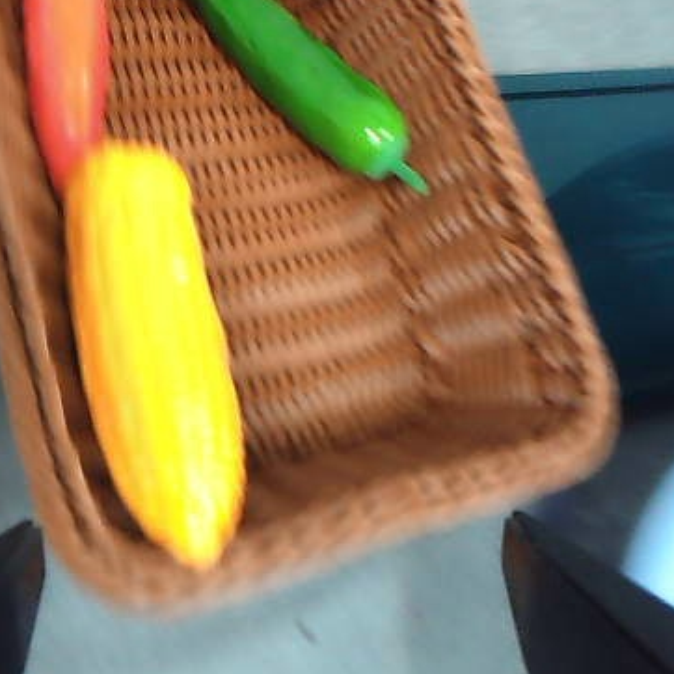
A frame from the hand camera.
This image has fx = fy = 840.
Q: Which way, left or right, should a helper shove the red-orange carrot, as seen by the camera, so the gap between it and the gripper grows?
A: left
Q: Compared with the green pepper located at (283, 49), which side edge of the frame is the corn closer to, right or left?
A: left
Q: With x increasing rightward in the image, would sorting the list [the green pepper located at (283, 49), the corn] by ascending x leave it unchanged?
A: no
Q: If this image were projected onto a see-through screen, is the red-orange carrot on the left or right for viewers behind the screen?
A: right
